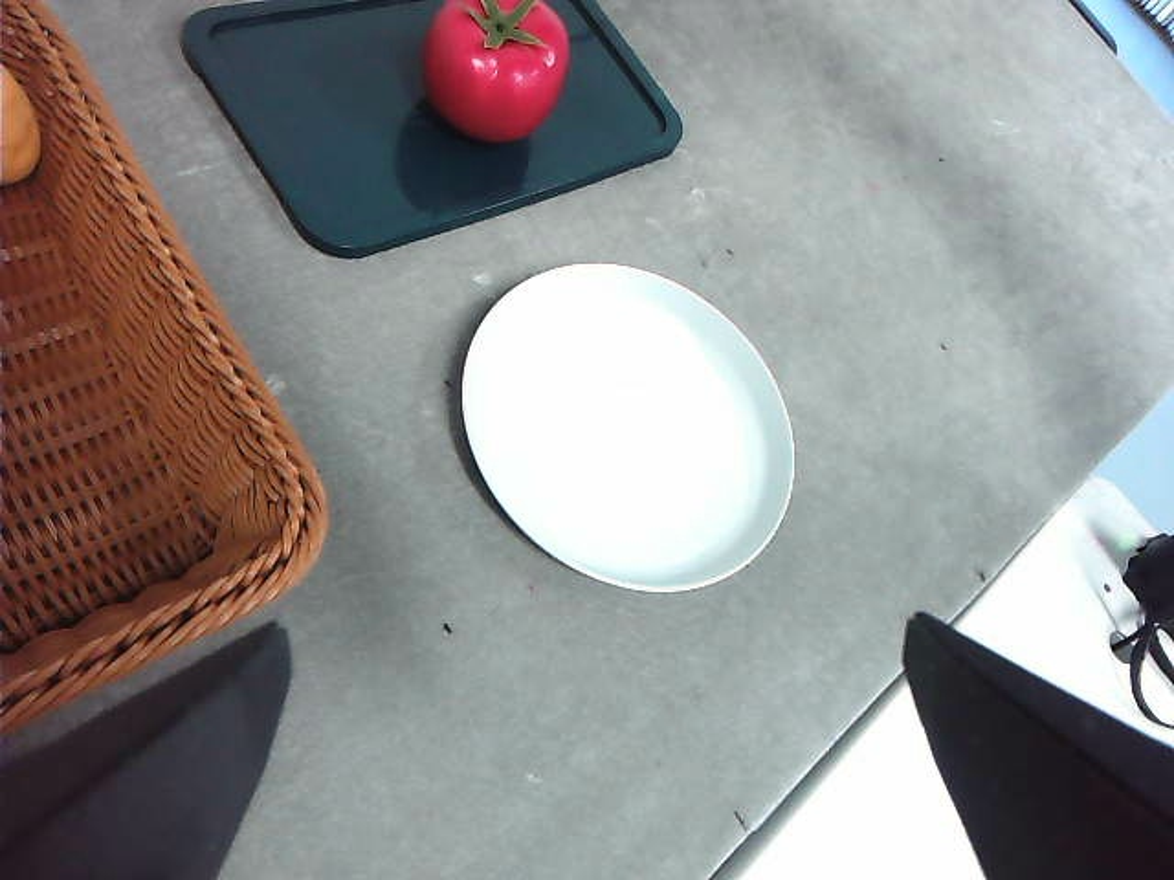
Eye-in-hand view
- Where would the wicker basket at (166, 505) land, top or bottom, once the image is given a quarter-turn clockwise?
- Top
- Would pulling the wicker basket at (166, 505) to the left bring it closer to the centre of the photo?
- No
